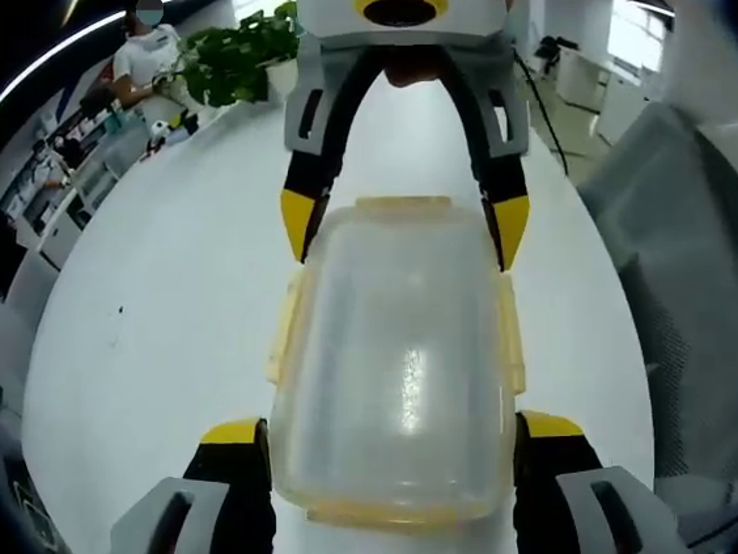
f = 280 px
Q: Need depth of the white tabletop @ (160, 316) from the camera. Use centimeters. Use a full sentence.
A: The camera's distance to the white tabletop @ (160, 316) comes out to 25.0 cm.
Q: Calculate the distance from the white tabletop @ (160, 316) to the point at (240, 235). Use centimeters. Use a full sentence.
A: As the crow flies, the white tabletop @ (160, 316) to the point at (240, 235) is 13.6 cm.
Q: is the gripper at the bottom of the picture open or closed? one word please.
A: open
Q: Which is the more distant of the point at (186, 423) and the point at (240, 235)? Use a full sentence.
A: Of the pair the point at (186, 423) and the point at (240, 235), the one farther out is the point at (240, 235).
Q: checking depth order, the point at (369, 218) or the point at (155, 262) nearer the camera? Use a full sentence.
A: Weighing the point at (369, 218) against the point at (155, 262) for camera distance, the nearer is the point at (369, 218).
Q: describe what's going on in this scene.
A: two grippers with yellow-tipped fingers, one at the top and one at the bottom, are on either end of a clear plastic container with yellowish edges on a white table. behind it there's a leafy plant, a person in a white shirt and cluttered shelves on the left, with a grey chair on the right. it looks like an office or lab.
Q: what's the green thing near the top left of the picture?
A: it's a leafy green plant in a pale pot.
